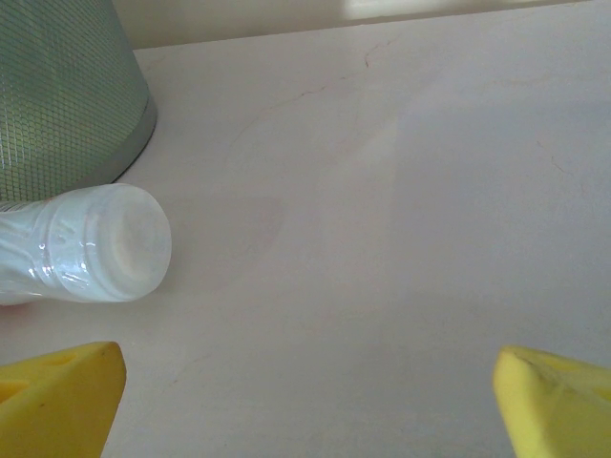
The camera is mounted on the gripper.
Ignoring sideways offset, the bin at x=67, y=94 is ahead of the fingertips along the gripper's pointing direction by 6.4in.
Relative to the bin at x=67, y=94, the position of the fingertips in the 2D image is lower.
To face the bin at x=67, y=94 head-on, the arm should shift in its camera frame up.
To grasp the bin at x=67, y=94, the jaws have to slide left.
